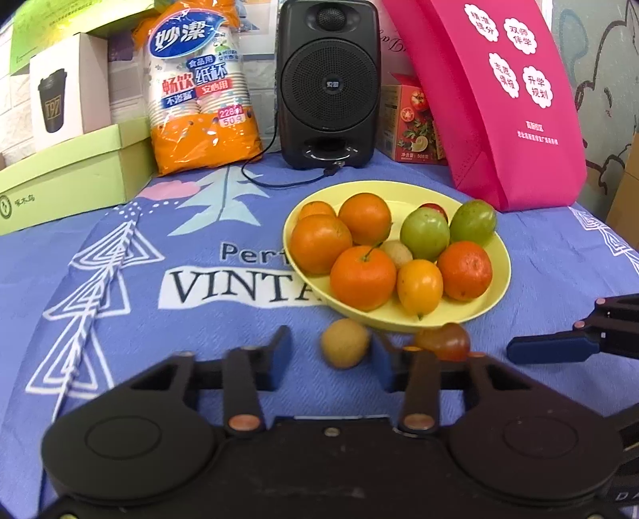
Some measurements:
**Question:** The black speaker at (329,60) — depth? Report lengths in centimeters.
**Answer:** 28.9 centimeters.

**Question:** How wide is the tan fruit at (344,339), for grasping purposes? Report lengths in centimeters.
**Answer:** 2.4 centimeters.

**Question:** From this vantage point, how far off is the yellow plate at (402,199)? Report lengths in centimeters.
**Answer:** 29.9 centimeters.

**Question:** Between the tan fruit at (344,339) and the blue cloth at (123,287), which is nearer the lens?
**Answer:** The tan fruit.

